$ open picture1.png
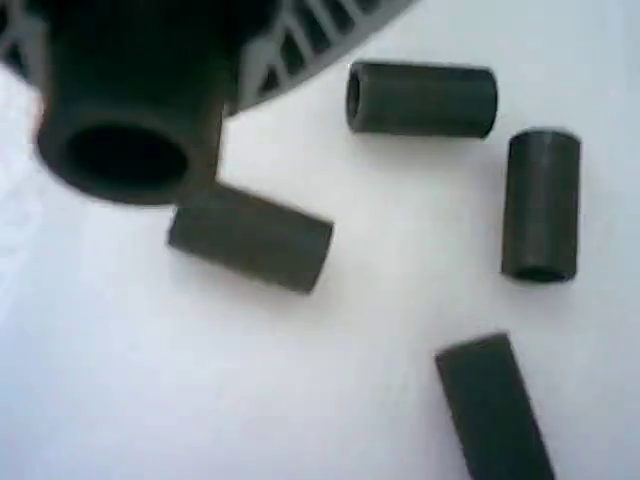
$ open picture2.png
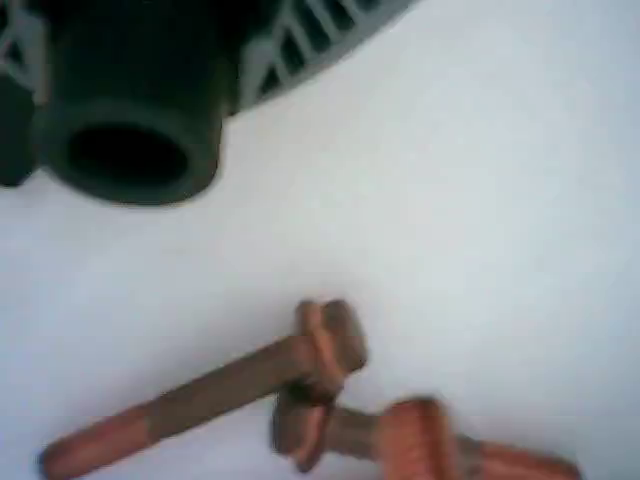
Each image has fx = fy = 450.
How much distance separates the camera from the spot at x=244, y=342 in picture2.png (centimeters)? Its depth is about 21.2 centimetres.
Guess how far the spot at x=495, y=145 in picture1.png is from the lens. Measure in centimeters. About 24.0 centimetres.
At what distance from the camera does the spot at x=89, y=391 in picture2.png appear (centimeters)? It's 20.0 centimetres away.
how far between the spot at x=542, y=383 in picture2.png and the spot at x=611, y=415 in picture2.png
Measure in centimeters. They're about 3.1 centimetres apart.
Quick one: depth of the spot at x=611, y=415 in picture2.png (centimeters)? 19.5 centimetres or so.
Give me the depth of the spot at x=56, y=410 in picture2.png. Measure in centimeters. That's 19.6 centimetres.
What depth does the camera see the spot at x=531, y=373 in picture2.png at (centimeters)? The spot at x=531, y=373 in picture2.png sits about 20.3 centimetres away.
